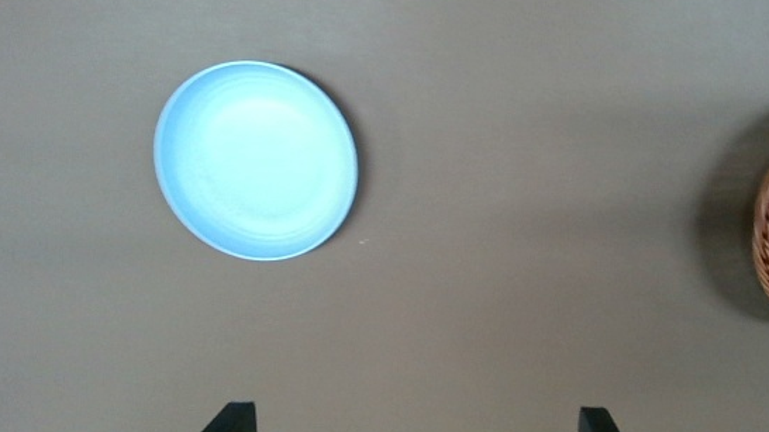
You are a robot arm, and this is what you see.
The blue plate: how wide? It's about 0.201 m across.
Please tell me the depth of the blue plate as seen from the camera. The camera is 0.555 m from the blue plate.
